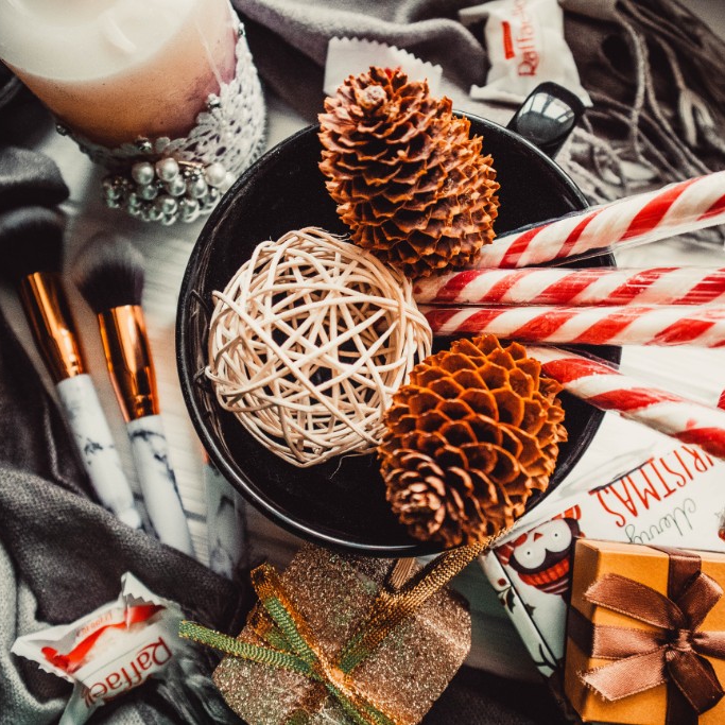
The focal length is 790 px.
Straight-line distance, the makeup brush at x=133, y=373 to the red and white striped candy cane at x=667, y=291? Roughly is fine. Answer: about 20 centimetres
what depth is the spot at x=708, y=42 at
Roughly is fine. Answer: about 34 centimetres
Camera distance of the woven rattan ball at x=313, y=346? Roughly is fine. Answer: about 22 centimetres
